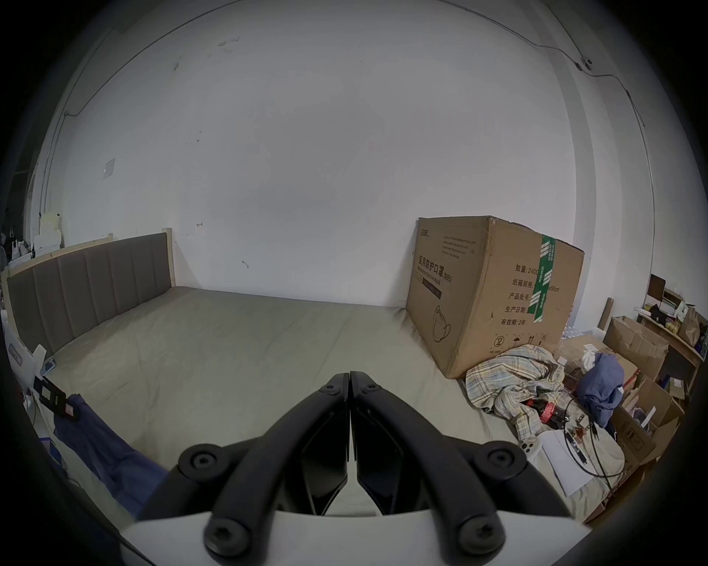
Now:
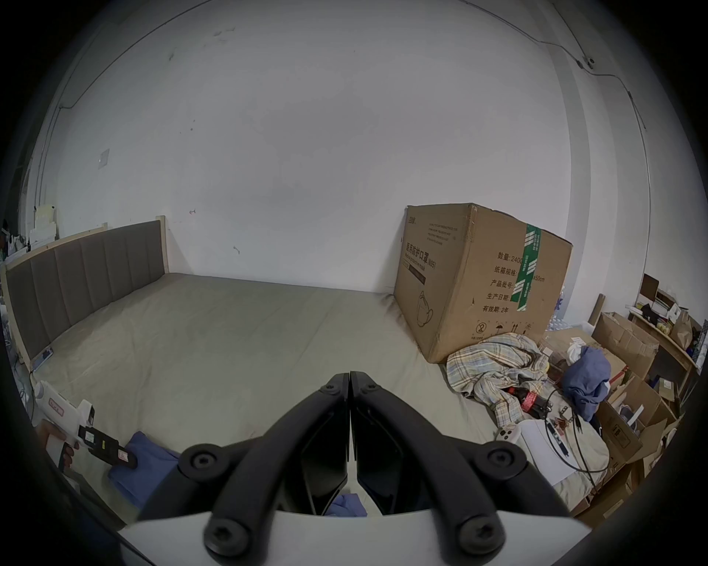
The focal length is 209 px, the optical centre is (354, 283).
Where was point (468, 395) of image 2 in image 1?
[489, 410]
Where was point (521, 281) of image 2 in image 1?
[537, 292]
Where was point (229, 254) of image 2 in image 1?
[237, 268]
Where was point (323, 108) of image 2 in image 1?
[332, 120]
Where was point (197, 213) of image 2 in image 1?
[205, 225]
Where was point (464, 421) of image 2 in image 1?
[485, 436]
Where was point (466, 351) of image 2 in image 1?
[485, 365]
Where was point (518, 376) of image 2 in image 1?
[536, 388]
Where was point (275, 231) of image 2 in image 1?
[285, 245]
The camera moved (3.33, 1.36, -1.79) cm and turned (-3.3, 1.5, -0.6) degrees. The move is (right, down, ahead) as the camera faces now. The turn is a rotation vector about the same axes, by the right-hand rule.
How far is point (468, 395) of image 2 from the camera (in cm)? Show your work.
Match in image 1: (489, 410)
Lens distortion: too large to triangulate
Depth by eye ≈ 45.2 cm
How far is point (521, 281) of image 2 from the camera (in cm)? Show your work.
Match in image 1: (537, 292)
Lens distortion: too large to triangulate
Depth by eye ≈ 52.8 cm
